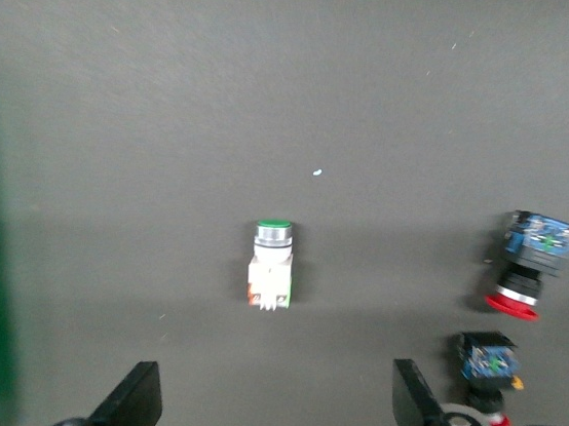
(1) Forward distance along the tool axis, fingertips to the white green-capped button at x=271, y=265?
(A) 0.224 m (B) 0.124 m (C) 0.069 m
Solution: (B) 0.124 m
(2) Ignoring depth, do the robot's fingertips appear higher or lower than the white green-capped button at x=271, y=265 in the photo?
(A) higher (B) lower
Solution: (B) lower
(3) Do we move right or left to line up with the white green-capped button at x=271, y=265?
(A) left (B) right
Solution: (A) left
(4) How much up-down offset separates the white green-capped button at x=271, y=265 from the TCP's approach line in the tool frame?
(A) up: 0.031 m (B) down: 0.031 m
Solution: (A) up: 0.031 m
